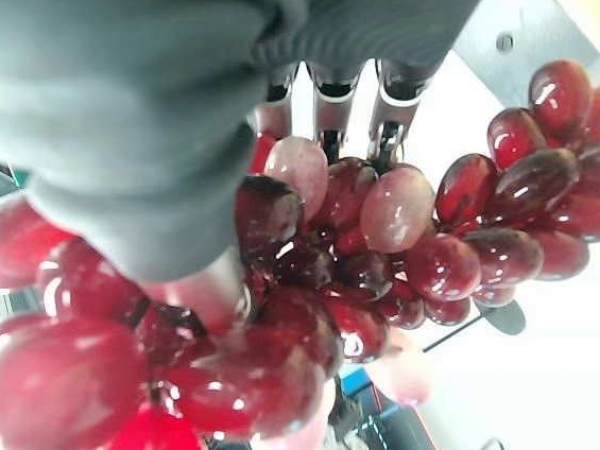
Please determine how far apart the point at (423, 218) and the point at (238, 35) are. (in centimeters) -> That's roughly 8.1 centimeters.
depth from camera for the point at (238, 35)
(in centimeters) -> The depth is 4.7 centimeters.
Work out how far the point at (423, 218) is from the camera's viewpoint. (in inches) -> It's about 4.3 inches away.
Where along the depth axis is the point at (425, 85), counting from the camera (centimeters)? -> Depth: 10.1 centimeters.
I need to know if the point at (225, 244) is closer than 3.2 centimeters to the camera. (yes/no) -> no
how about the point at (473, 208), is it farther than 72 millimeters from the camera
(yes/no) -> yes
